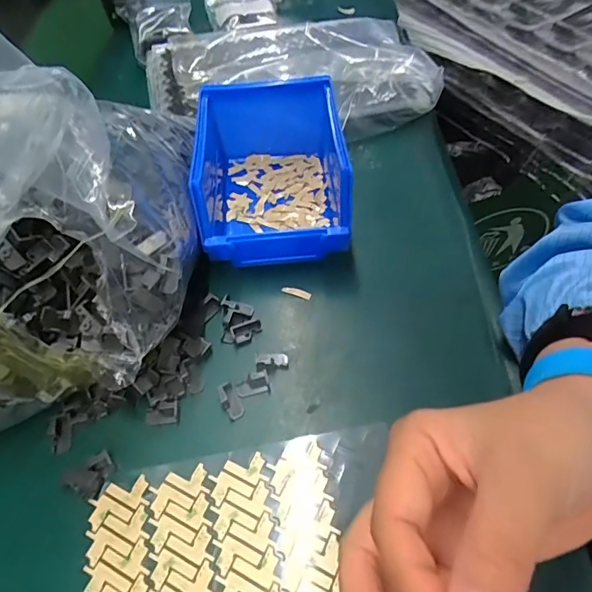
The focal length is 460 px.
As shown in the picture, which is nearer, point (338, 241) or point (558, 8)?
point (338, 241)

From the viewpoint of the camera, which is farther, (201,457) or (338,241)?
(338,241)

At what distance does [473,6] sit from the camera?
55.7 cm

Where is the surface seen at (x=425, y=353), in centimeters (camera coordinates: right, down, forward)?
(8.6, 3.8, 30.3)

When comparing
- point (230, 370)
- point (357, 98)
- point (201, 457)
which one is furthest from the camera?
point (357, 98)

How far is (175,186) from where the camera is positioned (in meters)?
0.285

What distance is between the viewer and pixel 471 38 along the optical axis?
1.836 feet

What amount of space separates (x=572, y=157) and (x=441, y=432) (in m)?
0.499

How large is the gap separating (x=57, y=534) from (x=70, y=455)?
0.134 ft

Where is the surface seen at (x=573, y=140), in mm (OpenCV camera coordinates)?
(324, -181, 532)

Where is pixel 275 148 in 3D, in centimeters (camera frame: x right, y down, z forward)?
(-1.8, -13.0, 40.2)

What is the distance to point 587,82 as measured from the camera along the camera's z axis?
0.473 metres

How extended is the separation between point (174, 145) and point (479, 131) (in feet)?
1.476

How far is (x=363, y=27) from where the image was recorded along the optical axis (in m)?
0.492

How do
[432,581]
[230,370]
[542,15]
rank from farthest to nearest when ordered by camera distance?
1. [542,15]
2. [230,370]
3. [432,581]

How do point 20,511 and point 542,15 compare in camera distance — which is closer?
point 20,511

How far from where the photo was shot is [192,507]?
25.0 centimetres

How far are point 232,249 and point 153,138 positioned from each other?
3.48 inches

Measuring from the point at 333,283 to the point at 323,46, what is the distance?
29.4cm

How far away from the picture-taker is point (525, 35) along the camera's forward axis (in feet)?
1.688

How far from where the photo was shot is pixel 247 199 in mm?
380

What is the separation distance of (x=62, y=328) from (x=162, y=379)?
0.066m

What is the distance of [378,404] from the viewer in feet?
0.924
